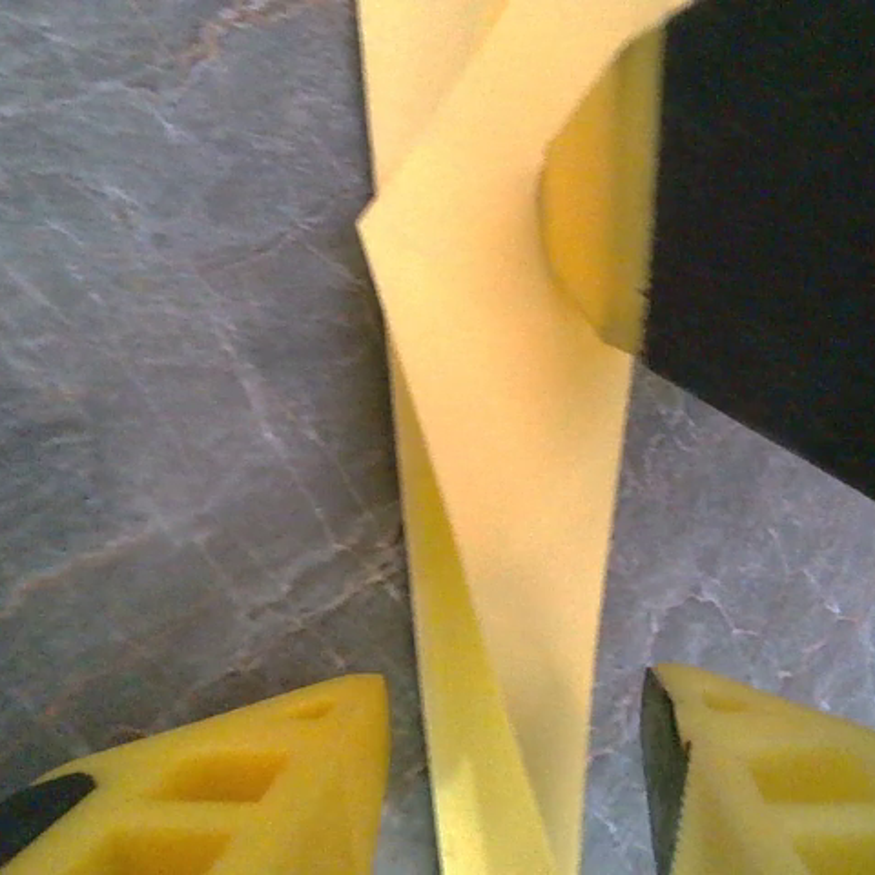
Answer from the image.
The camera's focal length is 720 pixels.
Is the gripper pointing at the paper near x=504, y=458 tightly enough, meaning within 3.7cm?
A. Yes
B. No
A.

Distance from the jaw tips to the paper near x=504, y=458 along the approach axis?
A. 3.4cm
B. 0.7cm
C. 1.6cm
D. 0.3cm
A.

